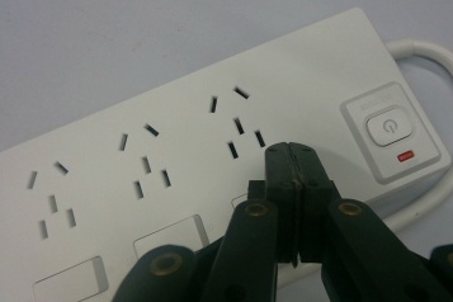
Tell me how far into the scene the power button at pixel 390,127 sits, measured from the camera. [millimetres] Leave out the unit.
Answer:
114
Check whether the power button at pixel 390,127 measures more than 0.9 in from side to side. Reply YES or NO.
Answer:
NO
